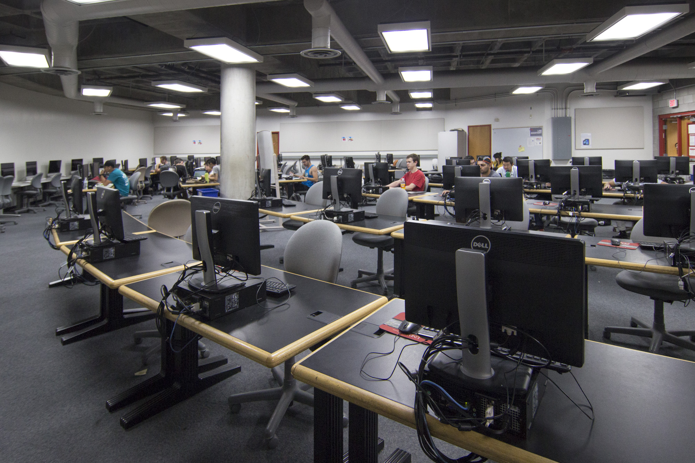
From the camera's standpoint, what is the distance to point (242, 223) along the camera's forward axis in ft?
5.50

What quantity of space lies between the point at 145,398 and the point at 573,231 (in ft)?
14.0

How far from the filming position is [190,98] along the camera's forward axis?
14219 millimetres

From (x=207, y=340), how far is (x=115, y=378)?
0.63 meters

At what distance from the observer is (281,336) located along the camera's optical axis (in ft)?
4.70

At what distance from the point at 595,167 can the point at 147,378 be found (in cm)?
446

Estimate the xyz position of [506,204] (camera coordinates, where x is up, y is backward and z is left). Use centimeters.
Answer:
(20, -289, -115)

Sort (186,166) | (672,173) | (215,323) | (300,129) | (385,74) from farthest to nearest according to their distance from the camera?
(300,129), (186,166), (385,74), (672,173), (215,323)

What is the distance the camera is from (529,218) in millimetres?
4078

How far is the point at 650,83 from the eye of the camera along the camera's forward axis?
27.9 ft

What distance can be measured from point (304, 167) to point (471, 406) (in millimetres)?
8889

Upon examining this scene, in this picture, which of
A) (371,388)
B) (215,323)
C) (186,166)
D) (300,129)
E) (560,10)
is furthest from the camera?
(300,129)

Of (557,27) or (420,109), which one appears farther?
(420,109)

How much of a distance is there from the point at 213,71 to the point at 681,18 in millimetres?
8737

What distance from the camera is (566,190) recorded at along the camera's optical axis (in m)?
4.73

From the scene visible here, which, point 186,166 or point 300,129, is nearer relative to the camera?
point 186,166

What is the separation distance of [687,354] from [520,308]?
244 cm

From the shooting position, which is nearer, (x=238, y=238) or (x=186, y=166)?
(x=238, y=238)

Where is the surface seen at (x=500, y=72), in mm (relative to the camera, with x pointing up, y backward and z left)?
(3376, -8422, -3239)

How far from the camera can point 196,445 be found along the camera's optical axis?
1862 millimetres

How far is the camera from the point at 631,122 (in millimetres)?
10523

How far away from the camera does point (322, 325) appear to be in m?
1.51

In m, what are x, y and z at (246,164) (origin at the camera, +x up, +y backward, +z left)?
(1.08, -6.39, 1.62)
